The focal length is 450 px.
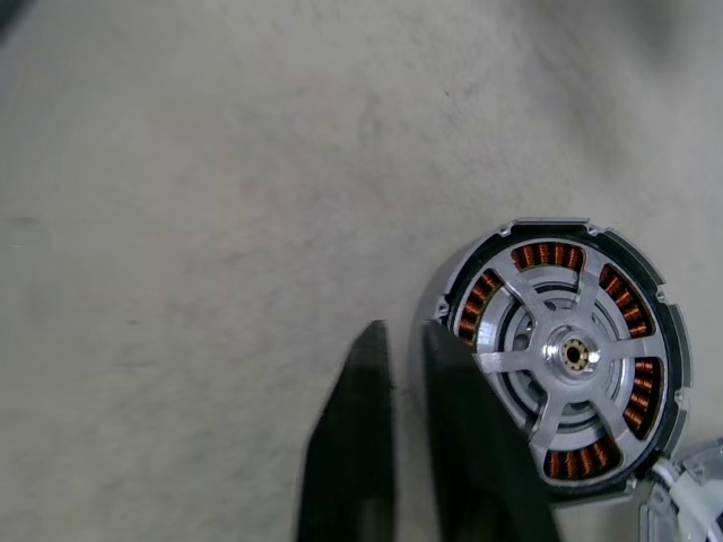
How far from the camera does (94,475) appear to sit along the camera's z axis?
0.368 feet

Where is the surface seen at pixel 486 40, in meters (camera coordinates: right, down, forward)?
(0.054, -0.095, 0.183)

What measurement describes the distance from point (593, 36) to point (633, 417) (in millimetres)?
165

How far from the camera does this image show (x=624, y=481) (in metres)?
0.125

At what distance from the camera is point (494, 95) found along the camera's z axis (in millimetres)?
176

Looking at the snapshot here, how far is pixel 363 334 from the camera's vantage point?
0.097 metres

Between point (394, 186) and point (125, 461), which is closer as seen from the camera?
point (125, 461)

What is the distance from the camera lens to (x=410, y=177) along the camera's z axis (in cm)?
15.7

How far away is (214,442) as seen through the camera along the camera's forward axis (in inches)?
4.73

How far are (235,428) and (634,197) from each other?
0.563 ft

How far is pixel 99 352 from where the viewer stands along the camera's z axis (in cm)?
12.0

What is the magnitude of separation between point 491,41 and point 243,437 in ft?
0.583

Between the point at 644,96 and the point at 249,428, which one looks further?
the point at 644,96

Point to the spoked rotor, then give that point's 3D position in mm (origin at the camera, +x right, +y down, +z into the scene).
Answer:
(571, 356), at (58, 23, 118)

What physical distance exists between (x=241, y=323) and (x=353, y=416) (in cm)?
6.9

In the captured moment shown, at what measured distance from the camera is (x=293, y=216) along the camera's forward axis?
0.469 feet

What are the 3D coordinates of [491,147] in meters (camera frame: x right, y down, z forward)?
(0.052, -0.046, 0.168)
